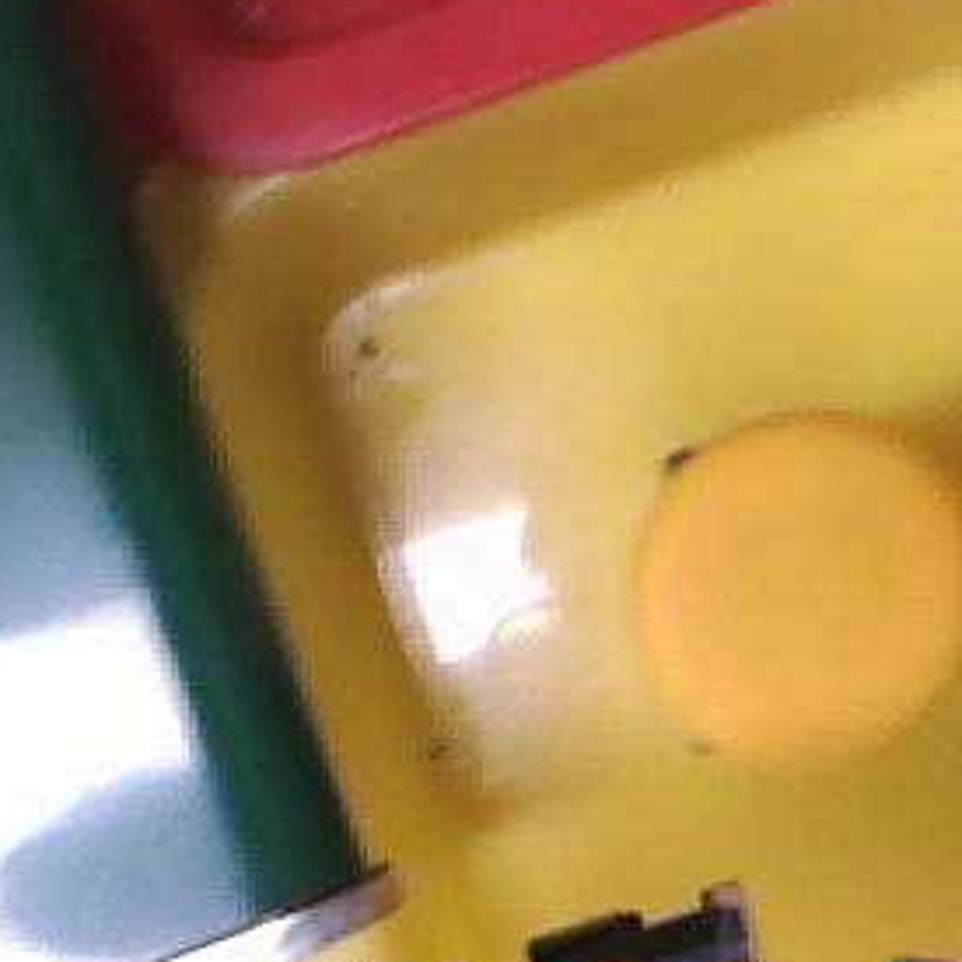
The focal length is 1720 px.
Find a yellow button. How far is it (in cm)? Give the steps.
Position in the image: (809, 589)
Edges: (809, 414), (809, 760)
Apparent size = 760 - 414 = 346 px
True size ≈ 3.7 cm
Distance = focal length × true size / apparent size = 1720 × 3.7 / 346 = 18.4 cm
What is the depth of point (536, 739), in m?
0.259
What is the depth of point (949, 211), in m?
0.256
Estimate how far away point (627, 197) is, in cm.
25.5
